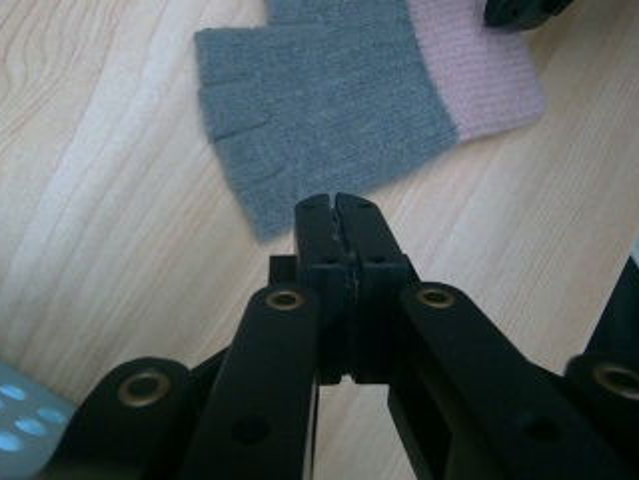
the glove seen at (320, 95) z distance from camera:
8 in
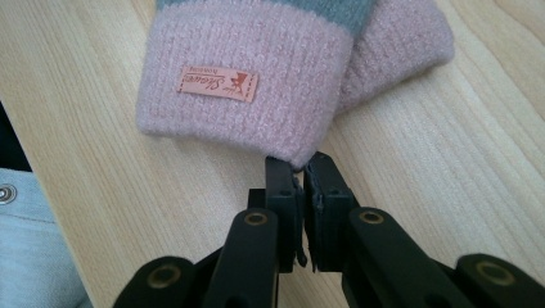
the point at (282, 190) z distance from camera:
3 in
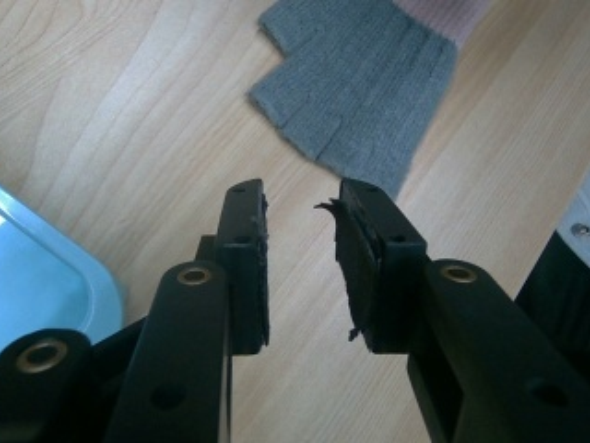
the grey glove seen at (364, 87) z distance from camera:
9 in
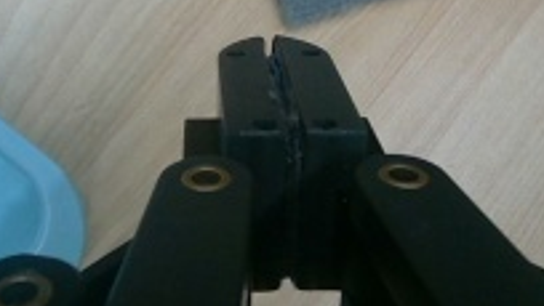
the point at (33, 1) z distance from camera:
8 in
